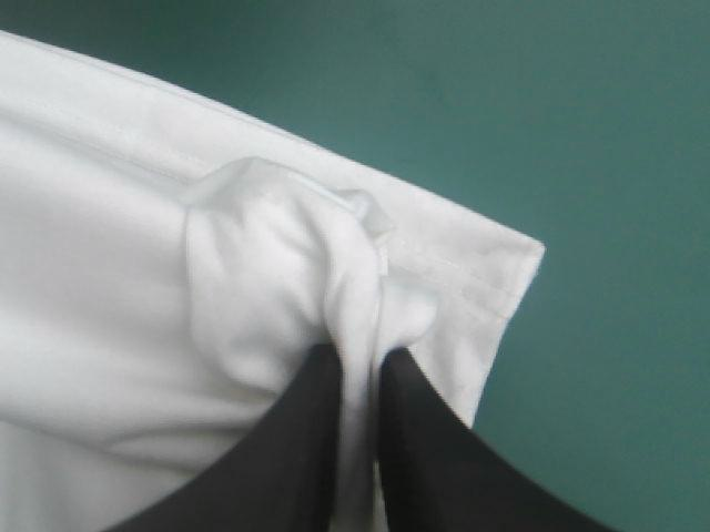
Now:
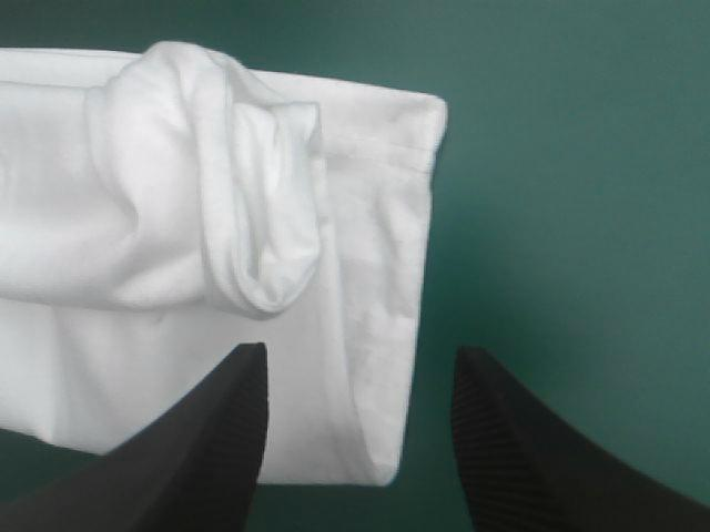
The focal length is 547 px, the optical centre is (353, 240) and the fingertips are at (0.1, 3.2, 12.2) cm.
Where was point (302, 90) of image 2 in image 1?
[392, 194]
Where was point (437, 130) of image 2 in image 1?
[530, 277]
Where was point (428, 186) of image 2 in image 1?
[502, 333]
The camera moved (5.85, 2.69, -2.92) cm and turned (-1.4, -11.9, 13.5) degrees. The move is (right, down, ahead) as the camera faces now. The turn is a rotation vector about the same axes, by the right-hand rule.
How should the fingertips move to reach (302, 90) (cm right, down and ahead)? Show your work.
In image 1: (392, 194)
Lens distortion: small
Corrected for the turn = (392, 194) rotated by (1.4, 11.9, -13.5) degrees = (495, 157)
Parallax in x = 495 - 302 = 193 px
Pixels from centre = 495 - 353 = 142 px
Depth = (focal length * move right - pixels from centre * move ahead) / parallax = (547 * 5.85 - 142 * (-2.92)) / 193 = (3199.95 - (-414.64)) / 193 = 3614.59 / 193 = 18.7 cm
Right of the camera = (x - centre x) * depth / focal length = (302 - 353) * 18.7 / 547 = -1.7 cm
Down from the camera = (y - centre y) * depth / focal length = (90 - 240) * 18.7 / 547 = -5.1 cm
From the fingertips = (right, down, depth) - fingertips = (-1.7, -5.1, 18.7) - (0.1, 3.2, 12.2) = (-1.8, -8.3, 6.5) cm
Is that point where the fingertips would close? no
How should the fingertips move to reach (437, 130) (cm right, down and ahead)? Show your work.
In image 1: (530, 277)
Lens distortion: small
Corrected for the turn = (530, 277) rotated by (1.4, 11.9, -13.5) degrees = (668, 206)
Parallax in x = 668 - 437 = 231 px
Pixels from centre = 668 - 353 = 315 px
Depth = (focal length * move right - pixels from centre * move ahead) / parallax = (547 * 5.85 - 315 * (-2.92)) / 231 = (3199.95 - (-919.8)) / 231 = 4119.75 / 231 = 17.8 cm
Right of the camera = (x - centre x) * depth / focal length = (437 - 353) * 17.8 / 547 = 2.7 cm
Down from the camera = (y - centre y) * depth / focal length = (130 - 240) * 17.8 / 547 = -3.6 cm
From the fingertips = (right, down, depth) - fingertips = (2.7, -3.6, 17.8) - (0.1, 3.2, 12.2) = (2.6, -6.8, 5.6) cm
Is that point where the fingertips would close? no
